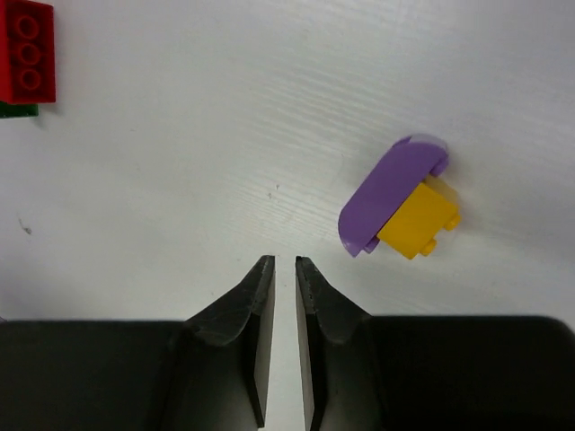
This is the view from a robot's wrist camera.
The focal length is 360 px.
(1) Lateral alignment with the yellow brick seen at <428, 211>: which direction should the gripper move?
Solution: Right.
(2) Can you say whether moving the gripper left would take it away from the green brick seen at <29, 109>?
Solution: No.
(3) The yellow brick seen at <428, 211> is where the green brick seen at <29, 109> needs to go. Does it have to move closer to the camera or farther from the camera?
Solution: Closer.
